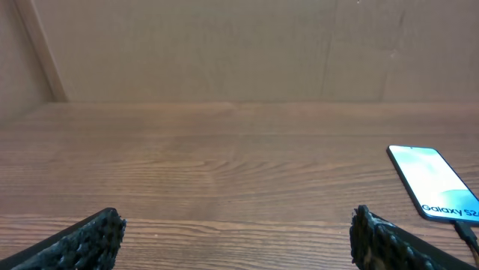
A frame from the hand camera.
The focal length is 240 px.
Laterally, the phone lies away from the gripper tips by 0.266 meters right.
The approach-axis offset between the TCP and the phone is 0.173 meters.
